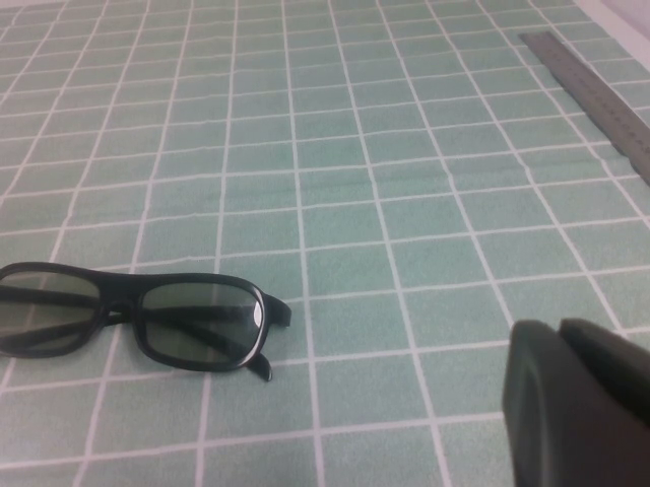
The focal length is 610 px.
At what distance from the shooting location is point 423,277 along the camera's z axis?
0.332 metres

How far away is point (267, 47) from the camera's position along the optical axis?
57.4 cm

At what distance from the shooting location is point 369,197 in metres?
0.390

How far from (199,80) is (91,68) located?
10.9 cm

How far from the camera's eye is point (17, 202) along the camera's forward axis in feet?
1.341

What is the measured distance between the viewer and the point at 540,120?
45.1 cm

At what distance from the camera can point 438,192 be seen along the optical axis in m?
0.390

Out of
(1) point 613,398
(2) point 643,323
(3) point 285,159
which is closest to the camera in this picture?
(1) point 613,398

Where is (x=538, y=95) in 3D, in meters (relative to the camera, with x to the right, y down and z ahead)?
(0.166, -0.124, 0.478)

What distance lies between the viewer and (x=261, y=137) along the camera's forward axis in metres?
0.454

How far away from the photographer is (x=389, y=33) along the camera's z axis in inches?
22.89

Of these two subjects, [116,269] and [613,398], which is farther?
[116,269]

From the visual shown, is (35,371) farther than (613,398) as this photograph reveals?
Yes

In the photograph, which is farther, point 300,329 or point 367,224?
point 367,224

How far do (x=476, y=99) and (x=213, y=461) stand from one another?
34.5cm

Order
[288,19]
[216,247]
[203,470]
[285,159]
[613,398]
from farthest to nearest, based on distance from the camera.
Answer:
[288,19] > [285,159] > [216,247] > [203,470] > [613,398]

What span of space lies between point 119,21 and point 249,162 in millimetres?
325

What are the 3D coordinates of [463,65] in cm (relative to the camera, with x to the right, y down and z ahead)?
(11.8, -16.2, 52.3)

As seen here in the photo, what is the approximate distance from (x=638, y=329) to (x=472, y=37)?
35.6 centimetres

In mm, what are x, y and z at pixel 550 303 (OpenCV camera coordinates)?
(115, 24, 314)

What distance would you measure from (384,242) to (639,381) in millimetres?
273

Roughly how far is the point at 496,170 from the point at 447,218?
62 millimetres

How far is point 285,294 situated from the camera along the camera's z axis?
12.92 inches
